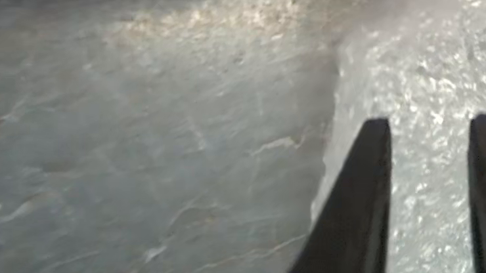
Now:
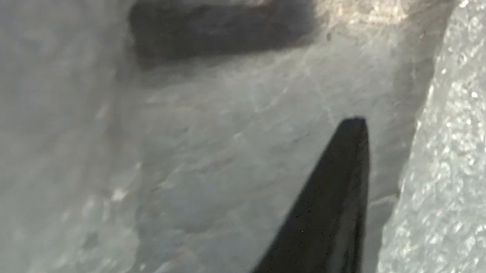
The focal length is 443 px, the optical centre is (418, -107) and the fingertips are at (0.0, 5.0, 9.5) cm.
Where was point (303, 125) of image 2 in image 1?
[165, 57]
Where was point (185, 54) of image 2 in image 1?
out of view
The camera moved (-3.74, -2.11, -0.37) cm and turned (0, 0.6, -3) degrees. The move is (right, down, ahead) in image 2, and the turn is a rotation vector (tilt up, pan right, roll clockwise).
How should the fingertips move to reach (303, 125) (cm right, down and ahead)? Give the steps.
Match in image 1: (165, 57)
Lens distortion: small
Corrected for the turn = (165, 57) rotated by (0, -0.6, 3) degrees = (150, 44)
Shift in x = 150 - 303 = -153 px
Pixels from centre = 150 - 418 = -268 px
Depth = (focal length × move right - pixels from centre × move ahead) / shift = (443 × (-3.74) - (-268) × (-0.37)) / (-153) = (-1656.82 - 99.16) / (-153) = -1755.98 / (-153) = 11.5 cm
Right of the camera ≈ -3.0 cm
Down from the camera ≈ 5.7 cm
Offset = (right, down, depth) - fingertips = (-3.0, 5.7, 11.5) - (0.0, 5.0, 9.5) = (-3.0, 0.7, 2.0) cm
Would the fingertips close on that exact spot? maybe
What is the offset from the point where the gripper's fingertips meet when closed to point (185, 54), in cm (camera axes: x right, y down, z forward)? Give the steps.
Match in image 1: out of view, so can't triangulate
Estimated depth ≈ 9.5 cm
Right of the camera ≈ -5.0 cm
Down from the camera ≈ 3.2 cm
Offset = (right, down, depth) - fingertips = (-5.0, 3.2, 9.5) - (0.0, 5.0, 9.5) = (-5.0, -1.8, 0.0) cm
Would the fingertips close on that exact spot? no
